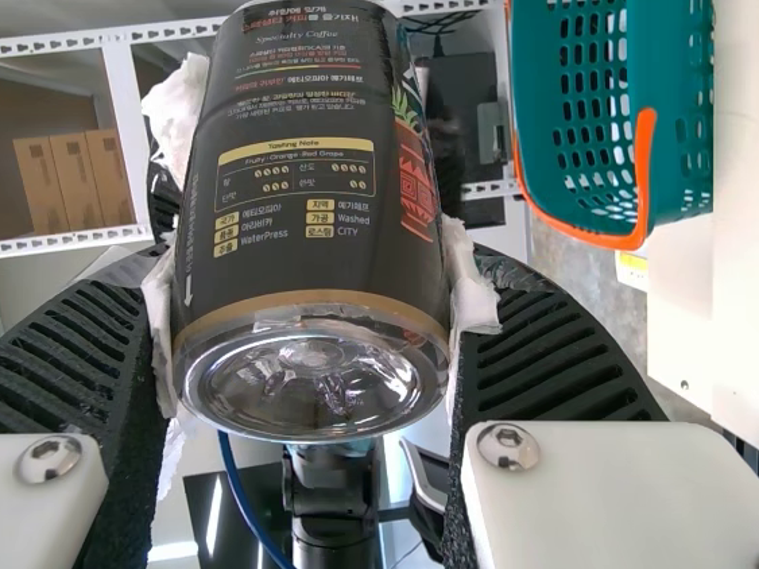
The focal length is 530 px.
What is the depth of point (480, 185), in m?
1.091
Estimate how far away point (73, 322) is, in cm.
8.9
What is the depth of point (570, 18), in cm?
64.0
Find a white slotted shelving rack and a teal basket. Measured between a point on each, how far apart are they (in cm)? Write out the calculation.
White slotted shelving rack: pixel (116, 41), depth ≈ 99.1 cm
Teal basket: pixel (610, 12), depth ≈ 62.4 cm
Gap across the image ≈ 76.5 cm
Depth gap = 99.1 − 62.4 = 36.7 cm
Straight-line distance = √(gap across the image² + depth gap²) = √(76.5² + 36.7²) = 84.8 cm
